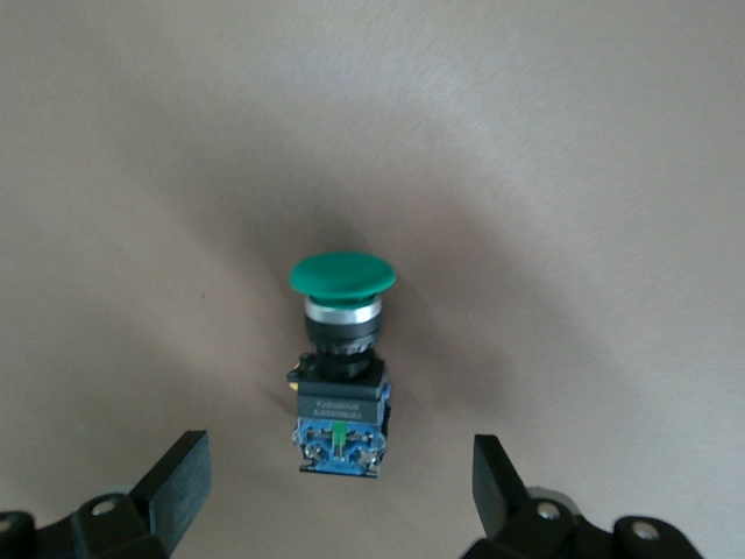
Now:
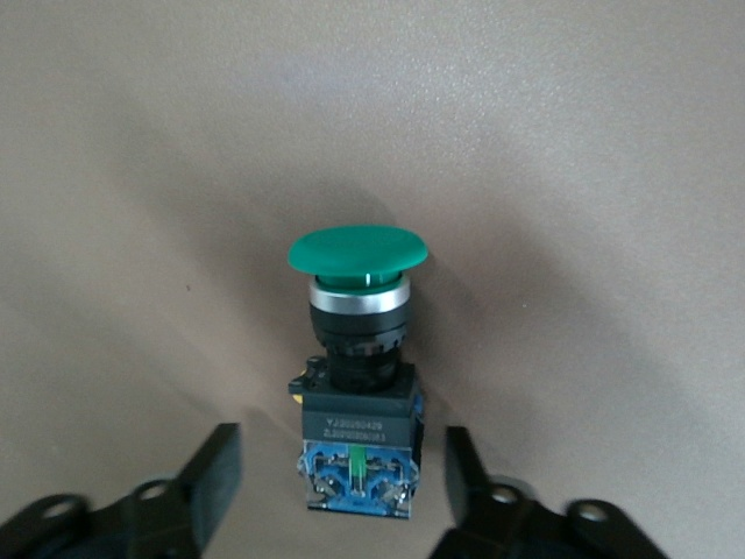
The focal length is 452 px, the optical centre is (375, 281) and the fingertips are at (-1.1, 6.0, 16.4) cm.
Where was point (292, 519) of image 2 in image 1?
[288, 477]
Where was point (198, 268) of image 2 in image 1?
[203, 264]
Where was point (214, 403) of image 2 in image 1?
[222, 381]
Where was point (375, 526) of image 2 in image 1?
[351, 483]
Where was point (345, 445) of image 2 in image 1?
[330, 421]
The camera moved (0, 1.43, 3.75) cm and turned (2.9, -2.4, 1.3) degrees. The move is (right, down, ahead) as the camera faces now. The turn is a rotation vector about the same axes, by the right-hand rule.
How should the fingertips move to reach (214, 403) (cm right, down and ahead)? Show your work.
Match in image 1: (222, 381)
Lens distortion: small
With the camera's turn undone = (222, 381) rotated by (-2.9, 2.4, -1.3) degrees = (244, 407)
Parallax in x = 244 - 214 = 30 px
Pixels from centre = 244 - 375 = -131 px
Depth = (focal length · move right - pixels from centre · move ahead) / parallax = (452 · 0 - (-131) · 3.75) / 30 = (0 - (-491.25)) / 30 = 491.25 / 30 = 16.4 cm
Right of the camera = (x - centre x) · depth / focal length = (214 - 375) · 16.4 / 452 = -5.8 cm
Down from the camera = (y - centre y) · depth / focal length = (403 - 281) · 16.4 / 452 = 4.4 cm
From the fingertips = (right, down, depth) - fingertips = (-5.8, 4.4, 16.4) - (-1.1, 6.0, 16.4) = (-4.7, -1.6, 0.0) cm
Is that point where the fingertips would close? maybe
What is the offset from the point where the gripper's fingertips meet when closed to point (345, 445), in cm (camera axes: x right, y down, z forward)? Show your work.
Match in image 1: (330, 421)
Lens distortion: small
With the camera's turn undone = (330, 421) rotated by (-2.9, 2.4, -1.3) degrees = (352, 447)
Parallax in x = 352 - 345 = 7 px, too small to triangulate
Depth by eye ≈ 13.0 cm
Right of the camera = (x - centre x) · depth / focal length = (345 - 375) · 13.0 / 452 = -0.9 cm
Down from the camera = (y - centre y) · depth / focal length = (445 - 281) · 13.0 / 452 = 4.7 cm
From the fingertips = (right, down, depth) - fingertips = (-0.9, 4.7, 13.0) - (-1.1, 6.0, 16.4) = (0.2, -1.3, -3.4) cm
Is that point where the fingertips would close? maybe
